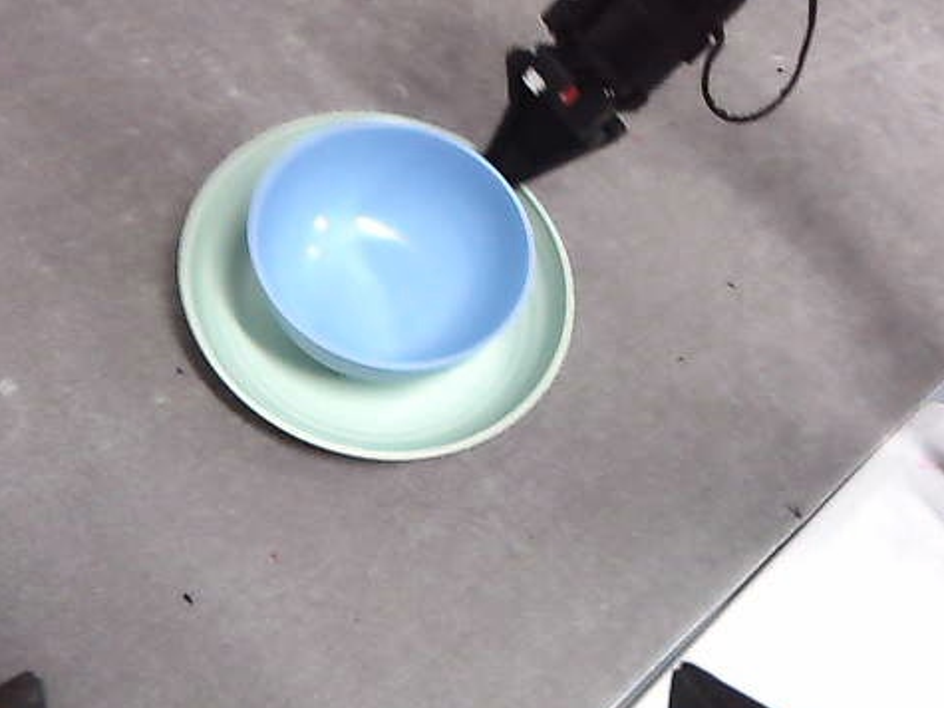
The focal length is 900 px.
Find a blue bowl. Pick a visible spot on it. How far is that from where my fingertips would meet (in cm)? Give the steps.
Where the fingertips would meet: at (368, 693), depth ≈ 12.3 cm
Blue bowl: at (392, 251), depth ≈ 50.3 cm
Forward = object depth − fingertip depth = 50.3 − 12.3 = 38.0 cm
Right of the fingertips ≈ 1.7 cm
Down from the fingertips ≈ -15.5 cm
Total distance = √(forward² + right² + down²) = √(38.0² + 1.7² + (-15.5)²) = 41.1 cm
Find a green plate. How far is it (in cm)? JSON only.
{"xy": [422, 416], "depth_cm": 45.3}
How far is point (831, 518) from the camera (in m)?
0.482
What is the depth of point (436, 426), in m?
0.450
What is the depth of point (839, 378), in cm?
53.7
